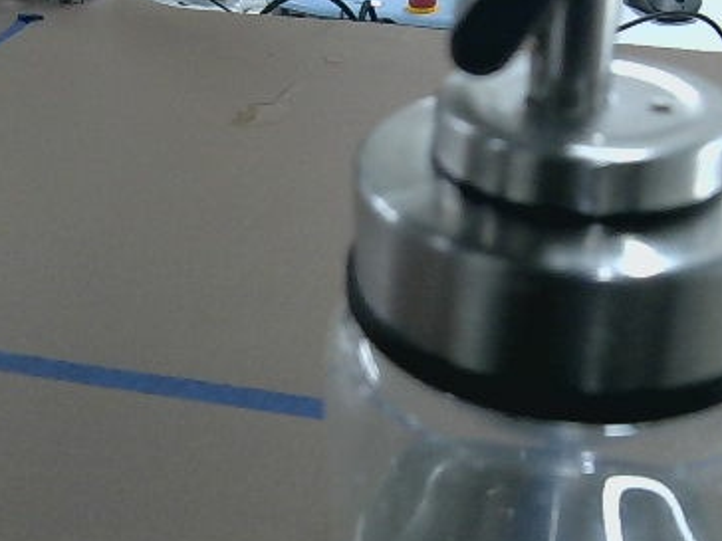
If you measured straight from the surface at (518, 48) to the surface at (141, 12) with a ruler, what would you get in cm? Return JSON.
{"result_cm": 62.5}

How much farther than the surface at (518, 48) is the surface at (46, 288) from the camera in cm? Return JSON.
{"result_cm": 28.9}

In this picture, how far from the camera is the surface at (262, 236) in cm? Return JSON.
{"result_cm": 41.0}

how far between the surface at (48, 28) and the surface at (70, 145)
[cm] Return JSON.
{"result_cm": 19.2}

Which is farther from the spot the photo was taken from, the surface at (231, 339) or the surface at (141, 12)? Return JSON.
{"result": "surface at (141, 12)"}

